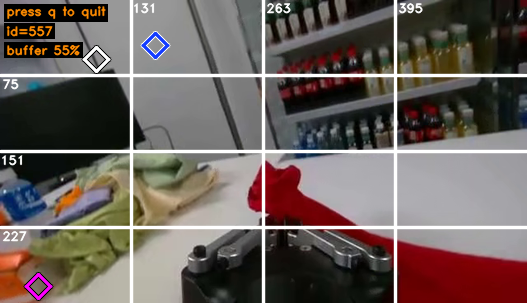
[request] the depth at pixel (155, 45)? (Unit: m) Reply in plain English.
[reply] Looks like 2.09 meters.
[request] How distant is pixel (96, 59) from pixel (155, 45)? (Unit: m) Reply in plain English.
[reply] Straight line: 0.66 meters.
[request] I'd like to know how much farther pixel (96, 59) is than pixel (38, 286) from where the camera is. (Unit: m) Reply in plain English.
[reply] Estimated 1.90 meters.
